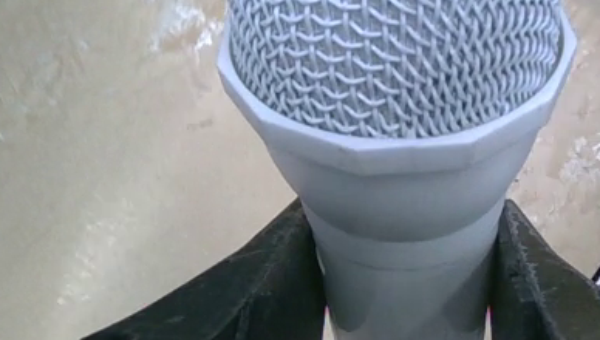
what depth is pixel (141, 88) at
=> Estimated at 34.8 centimetres.
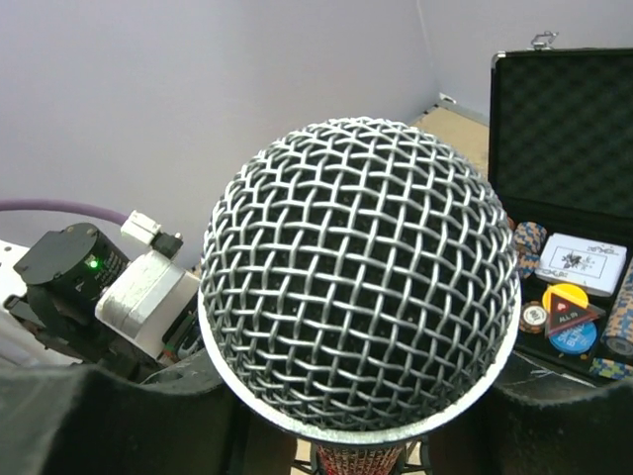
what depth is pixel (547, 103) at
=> Estimated at 50.7 centimetres.
